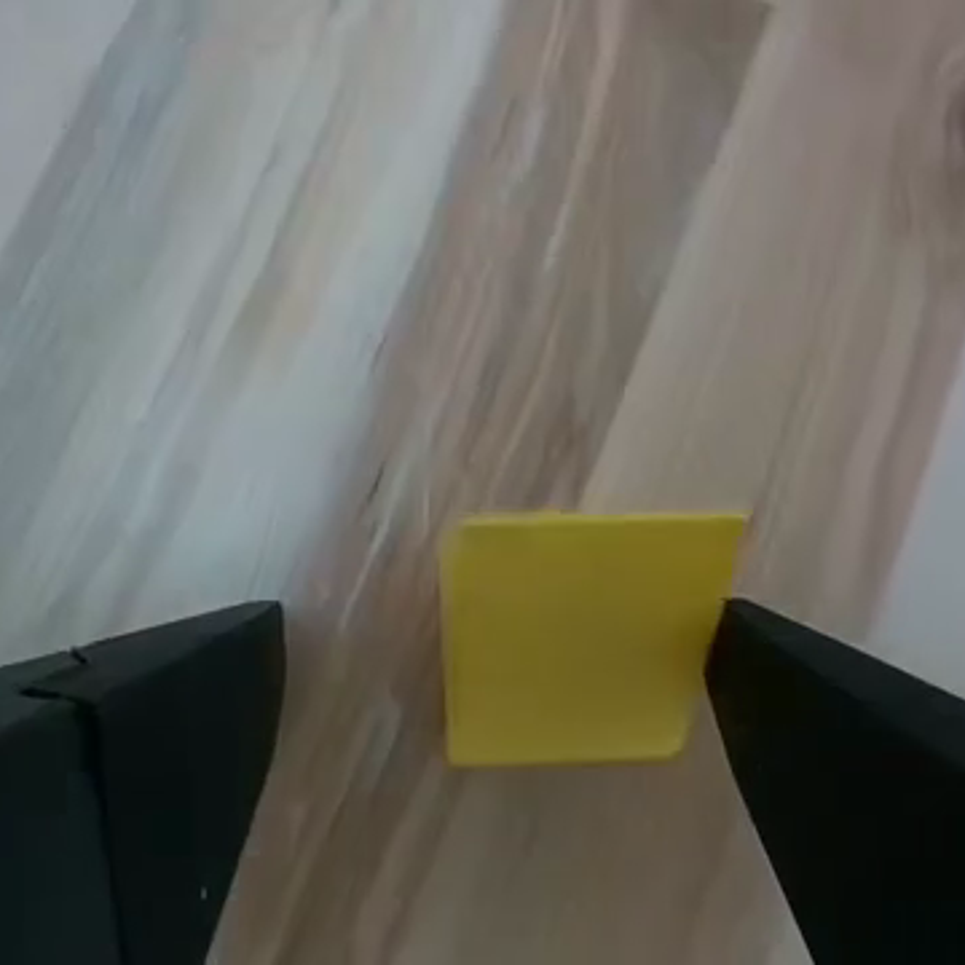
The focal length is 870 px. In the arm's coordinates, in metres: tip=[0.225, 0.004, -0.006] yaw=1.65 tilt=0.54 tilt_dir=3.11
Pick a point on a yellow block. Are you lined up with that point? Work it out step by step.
Yellow block: pixel (580, 593)
Spot straight below the gripper: (499, 642)
Error right in the image ≈ 0.009 m
Error up in the image ≈ 0.005 m
Image right, in the arm's axes = (cos(yaw), sin(yaw)) = (cos(1.65), sin(1.65)) = (-0.079, 0.997)
Image up, in the arm's axes = (-sin(yaw), cos(yaw)) = (-0.997, -0.079)
Move = error right * image right + error up * image up = 0.009 * (-0.079, 0.997) + 0.005 * (-0.997, -0.079) = (-0.006, 0.009) m
Target = tip + move = (0.225, 0.004) + (-0.006, 0.009) = (0.219, 0.013) m
Distance to move = sqrt((-0.006)^2 + 0.009^2) = 0.011 m
Lined up (within 0.02 m)? 0.011 < 0.02, so yes
